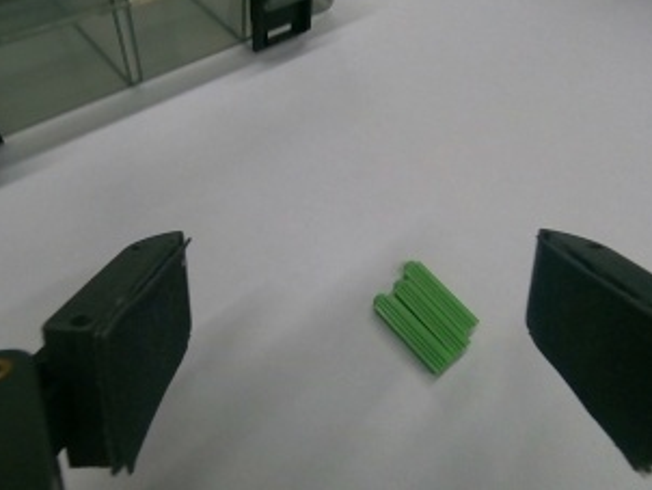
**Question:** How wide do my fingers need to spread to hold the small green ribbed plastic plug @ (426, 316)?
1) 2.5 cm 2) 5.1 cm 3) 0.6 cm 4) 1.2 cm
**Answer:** 1) 2.5 cm

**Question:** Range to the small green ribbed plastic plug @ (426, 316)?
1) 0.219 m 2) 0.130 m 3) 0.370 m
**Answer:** 2) 0.130 m

